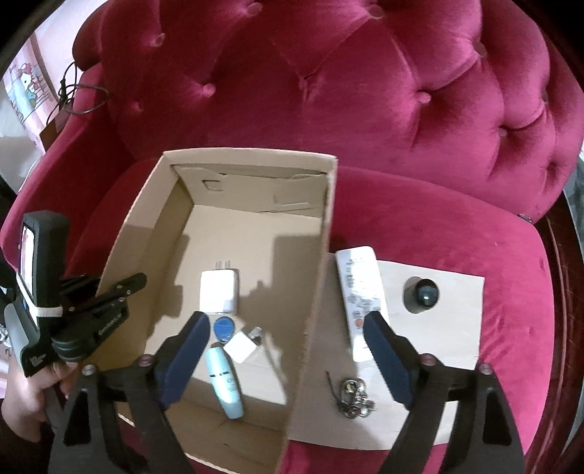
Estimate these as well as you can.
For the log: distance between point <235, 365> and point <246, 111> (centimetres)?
38.1 centimetres.
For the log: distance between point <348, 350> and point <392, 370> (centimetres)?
17.8 centimetres.
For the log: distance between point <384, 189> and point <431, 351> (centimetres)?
25.4 centimetres.
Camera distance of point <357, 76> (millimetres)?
234 millimetres.
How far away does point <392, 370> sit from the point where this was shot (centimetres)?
7.6 centimetres.
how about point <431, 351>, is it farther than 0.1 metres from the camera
Yes.
